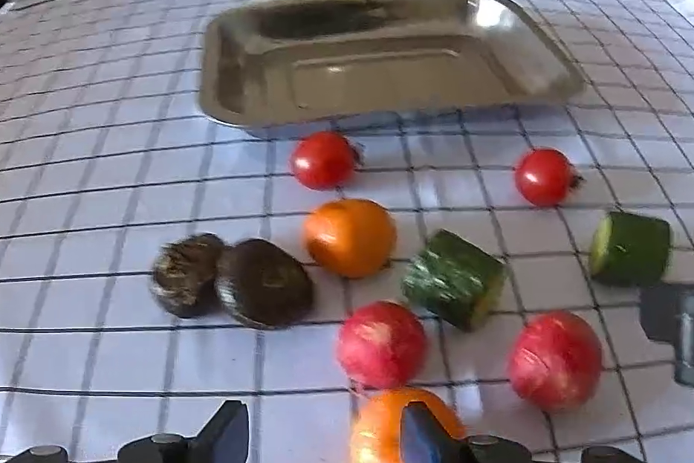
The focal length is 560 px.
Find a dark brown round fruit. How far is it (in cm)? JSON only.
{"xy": [261, 285], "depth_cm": 23.8}
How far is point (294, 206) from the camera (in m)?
0.306
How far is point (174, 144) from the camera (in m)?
0.351
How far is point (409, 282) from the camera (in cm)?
24.2
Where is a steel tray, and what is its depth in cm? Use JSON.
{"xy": [414, 50], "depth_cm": 41.5}
